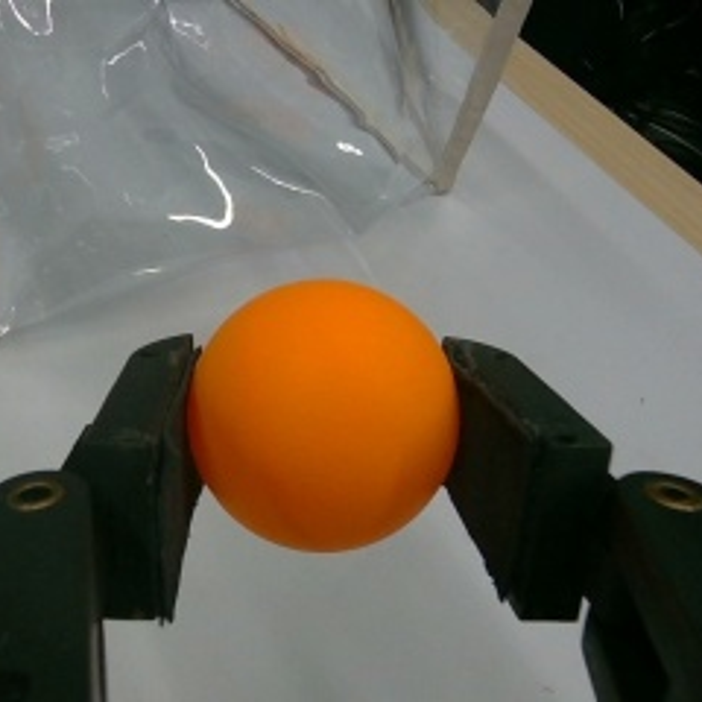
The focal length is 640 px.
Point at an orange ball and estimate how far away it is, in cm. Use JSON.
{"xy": [323, 408], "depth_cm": 7.0}
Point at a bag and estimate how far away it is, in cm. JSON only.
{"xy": [121, 141], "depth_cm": 30.1}
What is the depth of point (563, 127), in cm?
41.8
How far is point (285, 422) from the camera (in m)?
0.071
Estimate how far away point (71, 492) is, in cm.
6.1
